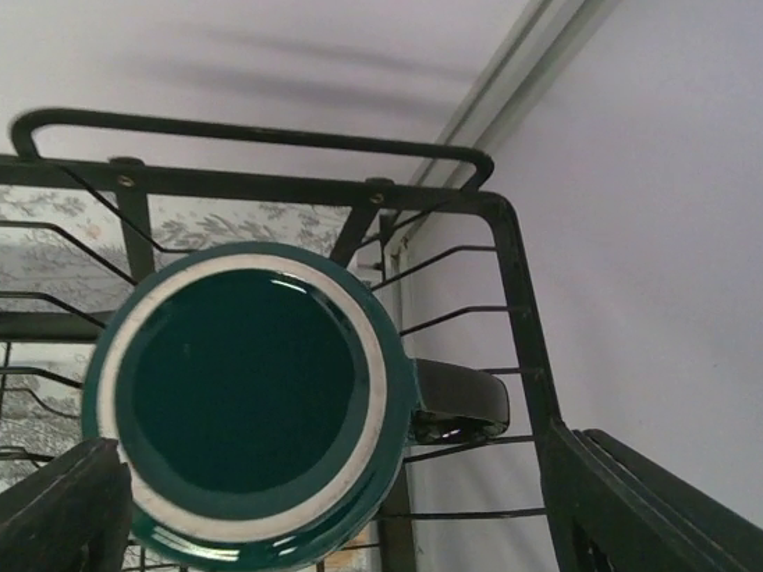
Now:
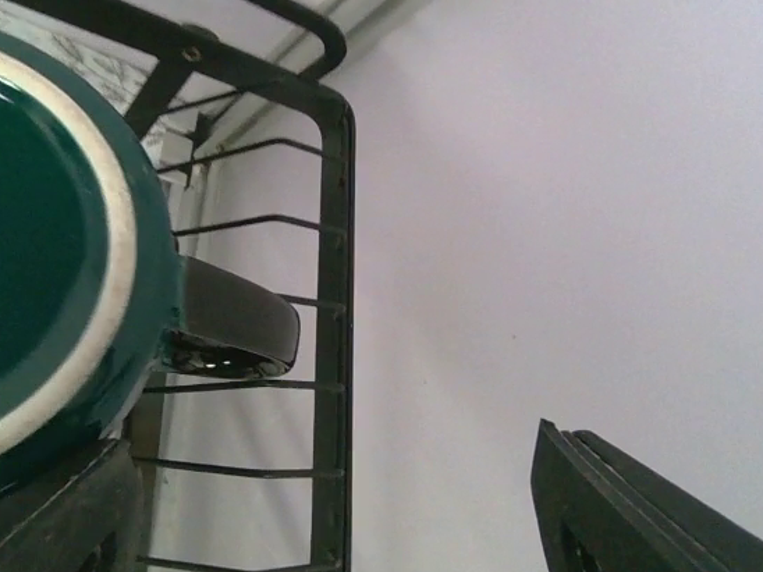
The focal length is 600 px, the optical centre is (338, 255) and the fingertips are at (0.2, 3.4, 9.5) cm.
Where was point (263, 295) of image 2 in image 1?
[475, 377]
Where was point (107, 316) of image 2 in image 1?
[376, 408]
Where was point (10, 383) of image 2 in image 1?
[329, 458]
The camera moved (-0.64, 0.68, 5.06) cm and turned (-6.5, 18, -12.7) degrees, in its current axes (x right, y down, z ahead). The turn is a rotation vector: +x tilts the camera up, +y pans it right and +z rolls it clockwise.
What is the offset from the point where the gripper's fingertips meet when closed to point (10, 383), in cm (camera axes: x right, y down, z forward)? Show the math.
Match in image 1: (329, 458)
Lens distortion: small
Without the rotation = (329, 458) rotated by (6.5, -18, 12.7) degrees = (98, 367)
Shift in x = 98 - 10 = 88 px
Pixels from centre = 98 - 338 = -240 px
Depth = (focal length * move right - pixels from centre * move ahead) / shift = (600 * (-0.64) - (-240) * 5.06) / 88 = (-384 - (-1214.4)) / 88 = 830.4 / 88 = 9.4 cm
Right of the camera = (x - centre x) * depth / focal length = (10 - 338) * 9.4 / 600 = -5.1 cm
Down from the camera = (y - centre y) * depth / focal length = (383 - 255) * 9.4 / 600 = 2.0 cm
From the fingertips = (right, down, depth) - fingertips = (-5.1, 2.0, 9.4) - (0.2, 3.4, 9.5) = (-5.3, -1.4, -0.1) cm
Between the fingers? no
